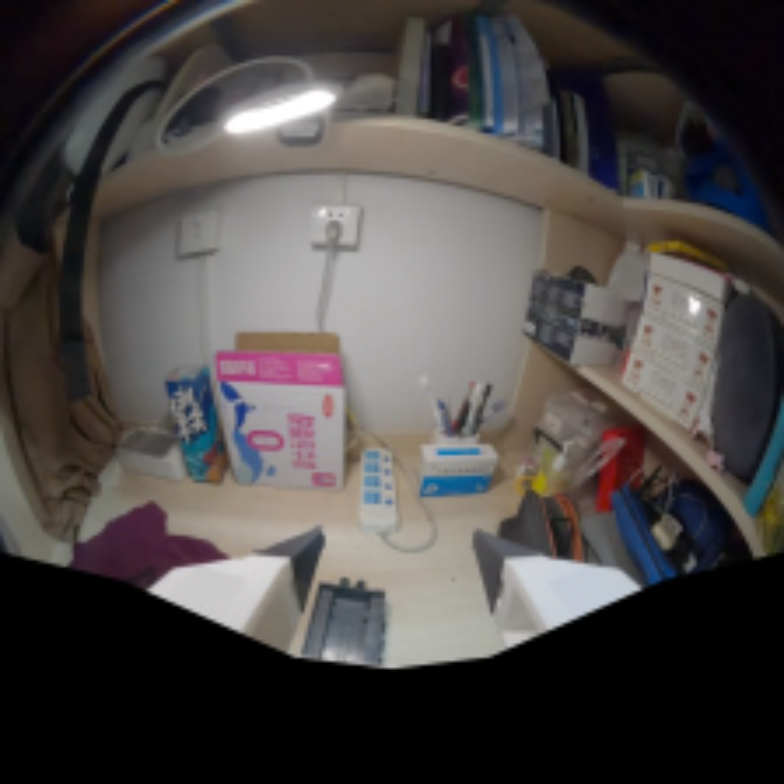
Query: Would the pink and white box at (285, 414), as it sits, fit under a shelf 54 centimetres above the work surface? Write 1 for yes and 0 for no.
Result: 1
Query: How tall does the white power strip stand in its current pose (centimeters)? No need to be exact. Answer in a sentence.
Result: I'd say 3 centimetres.
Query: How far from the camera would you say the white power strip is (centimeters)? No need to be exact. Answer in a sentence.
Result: Its depth is about 49 centimetres.
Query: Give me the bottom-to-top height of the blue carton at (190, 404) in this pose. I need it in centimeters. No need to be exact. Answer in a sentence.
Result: Its top is 23 centimetres up.
